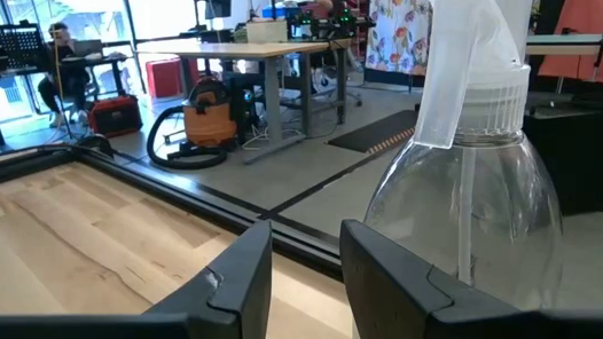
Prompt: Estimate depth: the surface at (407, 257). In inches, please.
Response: Depth: 3.2 in.

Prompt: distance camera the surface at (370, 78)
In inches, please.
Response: The camera is 225.6 in from the surface at (370, 78).

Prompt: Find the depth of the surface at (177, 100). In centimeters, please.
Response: It's about 458.1 cm away.

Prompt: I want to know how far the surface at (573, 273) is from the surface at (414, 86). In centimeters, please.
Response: Somewhere around 398.9 cm.

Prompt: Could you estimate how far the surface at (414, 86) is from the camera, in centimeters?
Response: The surface at (414, 86) sits about 528.9 cm away.

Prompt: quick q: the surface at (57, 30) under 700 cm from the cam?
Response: yes

